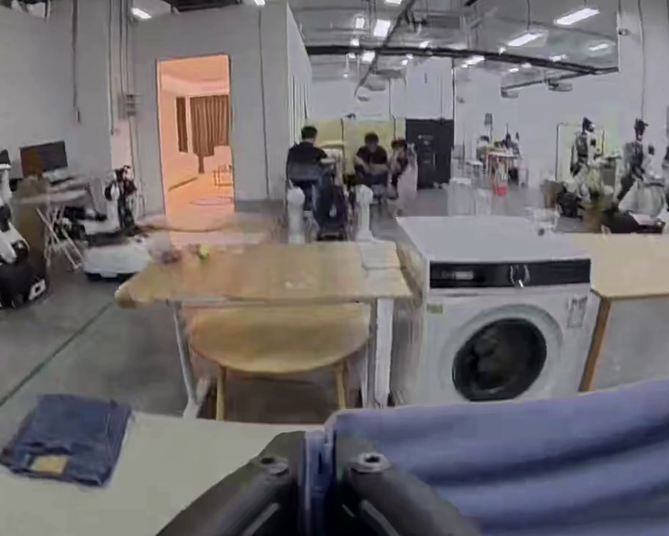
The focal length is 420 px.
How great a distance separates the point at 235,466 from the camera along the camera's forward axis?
0.804 m

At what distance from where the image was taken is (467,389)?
1.401 m

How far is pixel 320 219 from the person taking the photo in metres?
2.614

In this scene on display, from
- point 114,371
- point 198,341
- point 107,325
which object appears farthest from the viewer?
point 107,325

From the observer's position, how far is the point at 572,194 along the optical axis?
576.2 cm

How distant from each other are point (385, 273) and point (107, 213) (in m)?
2.781

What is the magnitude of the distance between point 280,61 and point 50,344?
489.9cm

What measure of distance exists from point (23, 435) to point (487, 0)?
32.284 ft

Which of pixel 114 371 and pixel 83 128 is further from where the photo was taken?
pixel 83 128

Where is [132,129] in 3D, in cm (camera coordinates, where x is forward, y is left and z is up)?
(555.7, 299.2, 204.5)

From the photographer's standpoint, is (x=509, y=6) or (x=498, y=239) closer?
(x=498, y=239)

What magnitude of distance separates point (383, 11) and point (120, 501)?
8966 millimetres

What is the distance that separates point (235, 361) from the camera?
1.468m

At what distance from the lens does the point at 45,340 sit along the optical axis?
7.655 ft

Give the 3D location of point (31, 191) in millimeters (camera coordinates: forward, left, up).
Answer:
(3844, 3375, 825)

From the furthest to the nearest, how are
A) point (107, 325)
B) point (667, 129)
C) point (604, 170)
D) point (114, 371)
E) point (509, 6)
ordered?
point (509, 6) → point (604, 170) → point (667, 129) → point (107, 325) → point (114, 371)

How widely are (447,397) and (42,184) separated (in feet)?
15.349

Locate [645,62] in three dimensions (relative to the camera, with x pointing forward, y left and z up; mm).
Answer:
(4687, -4705, 2983)

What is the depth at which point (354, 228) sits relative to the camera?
263.0 cm

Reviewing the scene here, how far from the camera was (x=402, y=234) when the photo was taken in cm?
158.0

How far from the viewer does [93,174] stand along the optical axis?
16.653ft

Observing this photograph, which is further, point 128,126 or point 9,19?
point 128,126

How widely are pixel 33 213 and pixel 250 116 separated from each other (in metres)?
3.311
